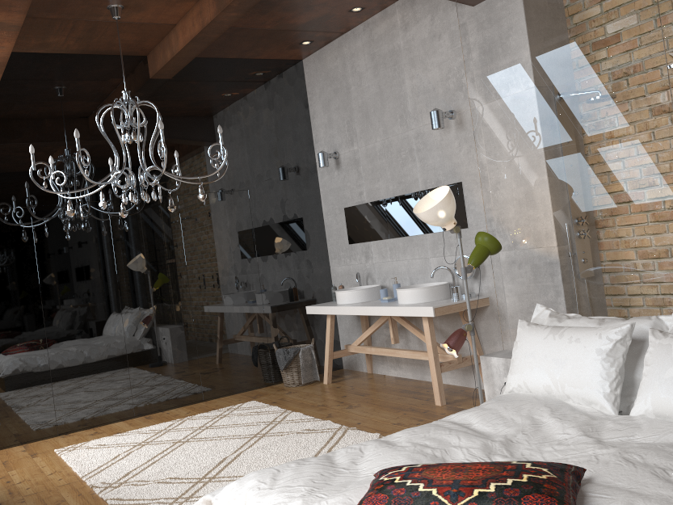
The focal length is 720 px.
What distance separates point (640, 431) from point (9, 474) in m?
4.32

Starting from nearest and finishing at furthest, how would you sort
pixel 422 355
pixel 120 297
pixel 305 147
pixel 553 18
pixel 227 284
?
pixel 553 18
pixel 422 355
pixel 120 297
pixel 227 284
pixel 305 147

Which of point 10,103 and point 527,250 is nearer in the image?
point 527,250

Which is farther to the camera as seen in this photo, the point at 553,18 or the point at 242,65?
the point at 242,65

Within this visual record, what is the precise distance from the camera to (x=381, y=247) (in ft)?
22.4

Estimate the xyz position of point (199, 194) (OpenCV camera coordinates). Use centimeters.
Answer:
(-102, -44, 537)

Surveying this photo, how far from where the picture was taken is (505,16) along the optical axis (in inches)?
169

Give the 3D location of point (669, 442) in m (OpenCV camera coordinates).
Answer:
(1.28, 0.73, 2.76)

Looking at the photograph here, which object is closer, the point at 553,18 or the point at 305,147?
the point at 553,18

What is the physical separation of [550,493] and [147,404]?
516 cm

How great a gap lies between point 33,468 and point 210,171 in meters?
3.14

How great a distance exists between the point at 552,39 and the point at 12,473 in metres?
4.65

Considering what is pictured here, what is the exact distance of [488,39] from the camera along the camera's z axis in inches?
175

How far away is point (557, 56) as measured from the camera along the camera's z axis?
158 inches

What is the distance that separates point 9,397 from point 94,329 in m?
0.87

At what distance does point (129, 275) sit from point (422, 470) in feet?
15.8

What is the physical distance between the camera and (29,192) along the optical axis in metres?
6.23

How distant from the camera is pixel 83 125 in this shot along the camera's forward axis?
6498mm

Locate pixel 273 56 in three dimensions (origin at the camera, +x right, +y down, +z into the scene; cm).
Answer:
(-66, -205, 741)

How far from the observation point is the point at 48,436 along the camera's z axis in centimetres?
620

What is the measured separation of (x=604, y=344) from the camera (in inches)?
131

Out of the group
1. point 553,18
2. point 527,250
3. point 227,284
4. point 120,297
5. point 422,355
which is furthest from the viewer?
point 227,284

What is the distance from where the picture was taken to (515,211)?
14.5 ft
